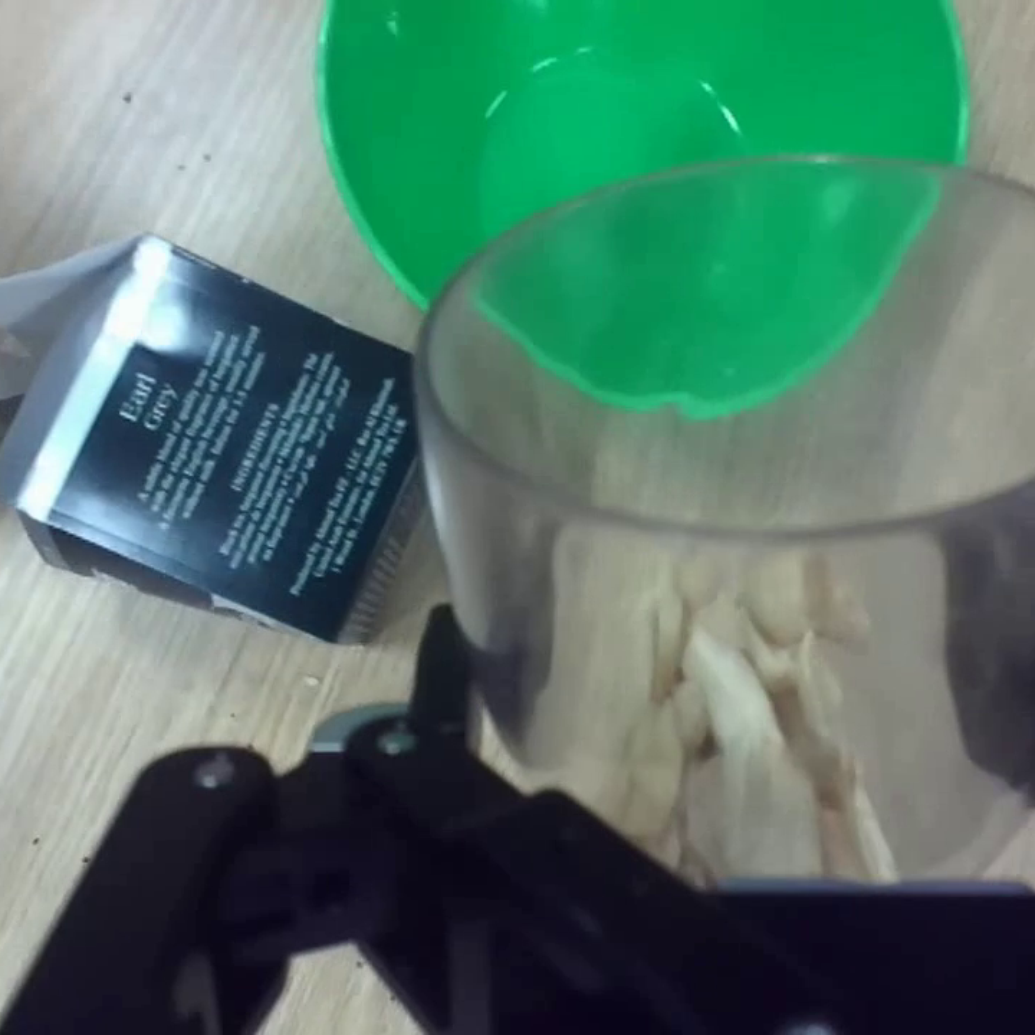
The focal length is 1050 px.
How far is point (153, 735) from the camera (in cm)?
29.9
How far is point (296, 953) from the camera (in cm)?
11.4
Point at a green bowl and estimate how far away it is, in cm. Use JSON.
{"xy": [502, 105], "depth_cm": 31.4}
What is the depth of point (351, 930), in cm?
11.5
